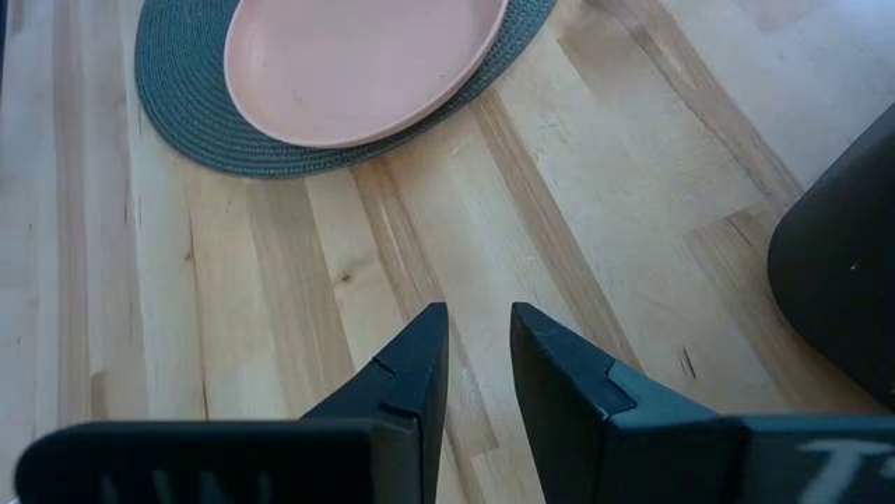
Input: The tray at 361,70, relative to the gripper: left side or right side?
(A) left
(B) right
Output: A
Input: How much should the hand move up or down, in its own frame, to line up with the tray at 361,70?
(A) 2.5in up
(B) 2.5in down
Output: A
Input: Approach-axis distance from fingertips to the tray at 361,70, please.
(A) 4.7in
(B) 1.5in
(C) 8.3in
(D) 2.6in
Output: C
